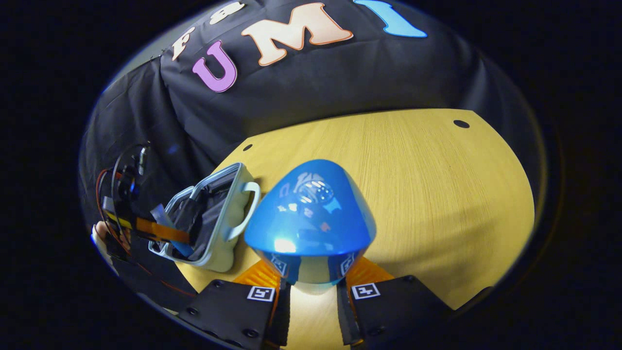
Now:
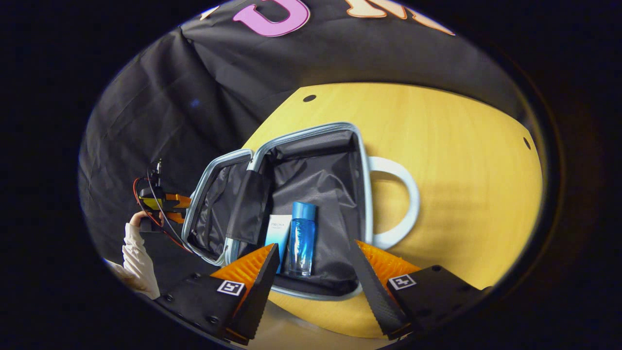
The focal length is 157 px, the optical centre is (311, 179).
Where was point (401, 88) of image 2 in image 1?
[314, 124]
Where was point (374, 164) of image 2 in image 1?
[246, 187]
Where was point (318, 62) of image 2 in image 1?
[252, 115]
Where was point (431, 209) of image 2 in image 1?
hidden
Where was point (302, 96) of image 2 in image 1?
[243, 146]
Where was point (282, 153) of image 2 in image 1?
[211, 188]
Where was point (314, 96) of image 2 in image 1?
[251, 145]
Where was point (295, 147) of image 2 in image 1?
[217, 183]
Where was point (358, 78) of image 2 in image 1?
[282, 124]
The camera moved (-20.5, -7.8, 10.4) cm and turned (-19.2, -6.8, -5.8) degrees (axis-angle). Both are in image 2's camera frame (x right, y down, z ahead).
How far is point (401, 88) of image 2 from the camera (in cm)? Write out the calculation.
Match in image 1: (314, 124)
Lens distortion: too large to triangulate
Estimated depth ≈ 39.8 cm
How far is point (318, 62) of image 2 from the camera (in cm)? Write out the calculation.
Match in image 1: (252, 115)
Lens distortion: too large to triangulate
Estimated depth ≈ 45.7 cm
